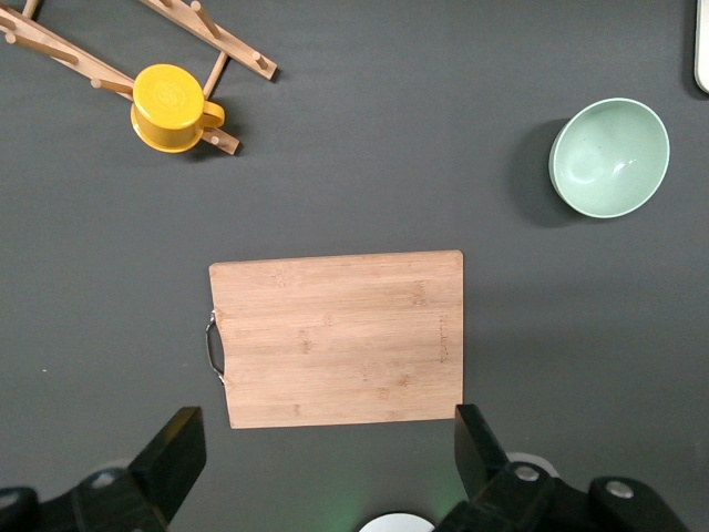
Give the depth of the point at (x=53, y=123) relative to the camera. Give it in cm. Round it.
about 53 cm
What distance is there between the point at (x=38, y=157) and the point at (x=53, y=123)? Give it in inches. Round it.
about 2 in
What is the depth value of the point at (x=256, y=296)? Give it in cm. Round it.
about 57 cm
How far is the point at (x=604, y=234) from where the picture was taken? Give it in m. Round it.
about 0.56 m
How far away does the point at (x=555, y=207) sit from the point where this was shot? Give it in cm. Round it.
about 56 cm
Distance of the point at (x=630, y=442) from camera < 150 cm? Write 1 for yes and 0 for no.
1
